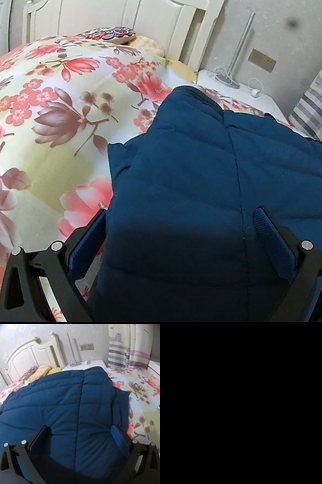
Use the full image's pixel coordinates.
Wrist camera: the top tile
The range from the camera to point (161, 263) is 0.072 metres.
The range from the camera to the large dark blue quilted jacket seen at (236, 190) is 0.107 metres.
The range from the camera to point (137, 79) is 0.237 metres.
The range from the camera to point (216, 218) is 0.091 metres.
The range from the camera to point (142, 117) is 0.207 metres.
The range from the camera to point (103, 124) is 0.169 metres.
